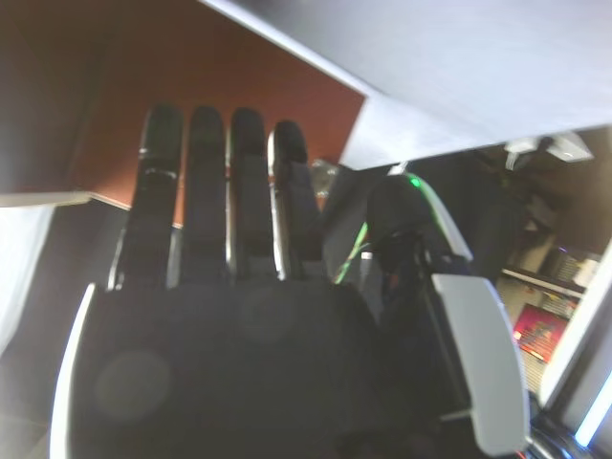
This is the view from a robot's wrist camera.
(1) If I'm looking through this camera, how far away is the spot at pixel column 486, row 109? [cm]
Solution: Looks like 32.2 cm.
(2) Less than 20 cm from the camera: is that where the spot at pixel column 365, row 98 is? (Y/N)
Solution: N.
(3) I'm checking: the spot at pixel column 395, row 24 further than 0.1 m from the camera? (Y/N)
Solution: Y.
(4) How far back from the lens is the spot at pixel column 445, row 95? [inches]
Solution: Maybe 12.8 in.
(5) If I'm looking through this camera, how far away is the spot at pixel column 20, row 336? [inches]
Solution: About 26.6 in.
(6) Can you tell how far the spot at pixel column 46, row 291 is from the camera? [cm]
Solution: Depth: 70.7 cm.
